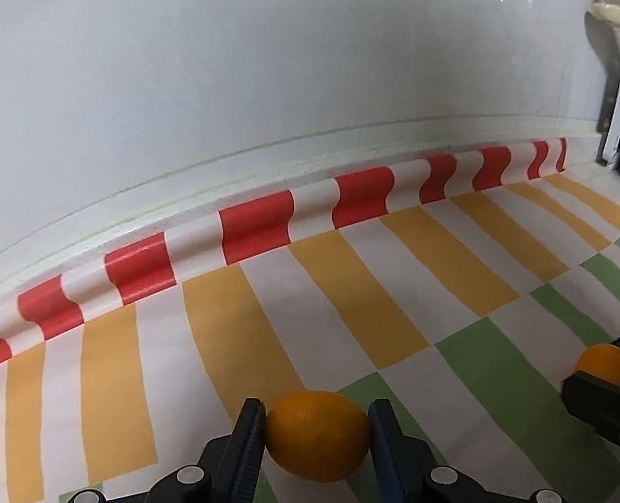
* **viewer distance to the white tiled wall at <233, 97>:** 8 inches
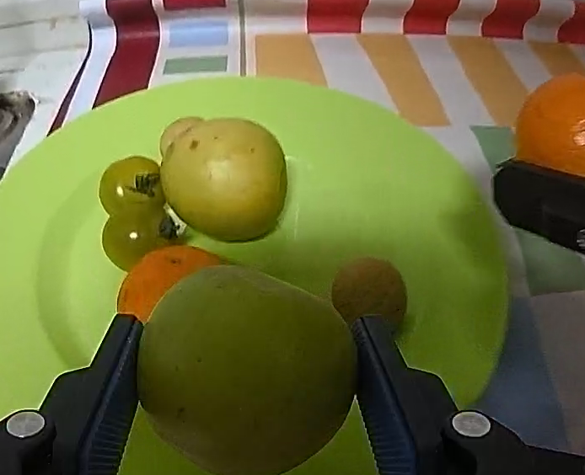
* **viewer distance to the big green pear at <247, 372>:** 4 inches
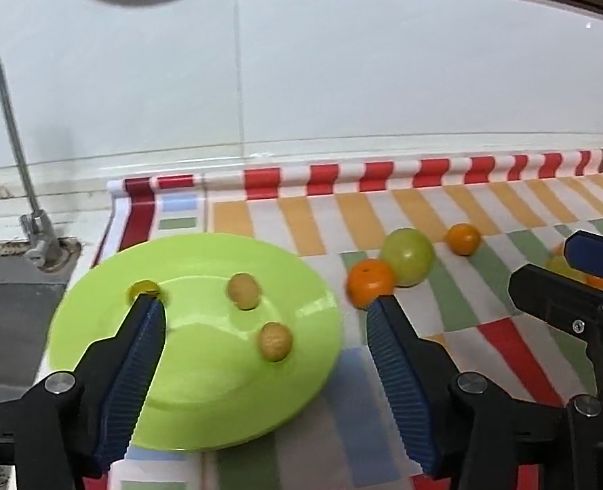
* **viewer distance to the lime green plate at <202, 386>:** 11 inches
